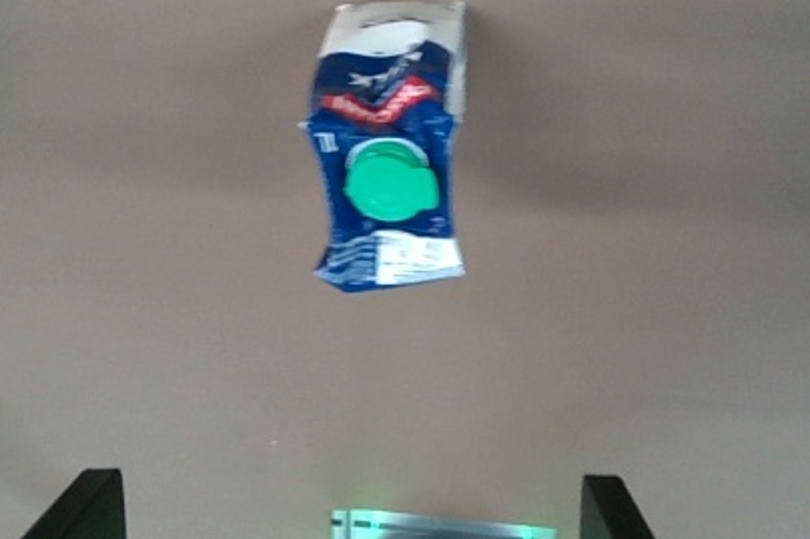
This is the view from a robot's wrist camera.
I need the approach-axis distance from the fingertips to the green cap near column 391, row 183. 14.5 centimetres
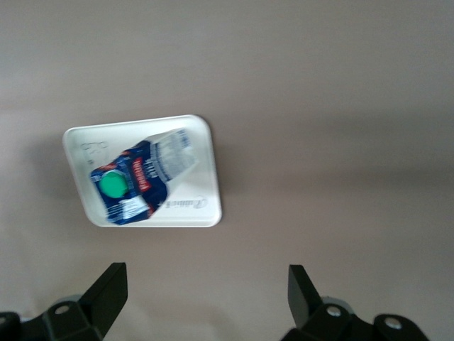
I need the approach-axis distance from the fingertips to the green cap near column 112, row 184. 19.1 centimetres
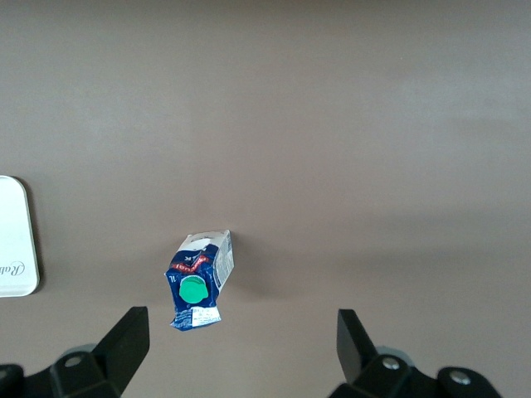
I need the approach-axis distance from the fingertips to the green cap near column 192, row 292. 21.6 centimetres
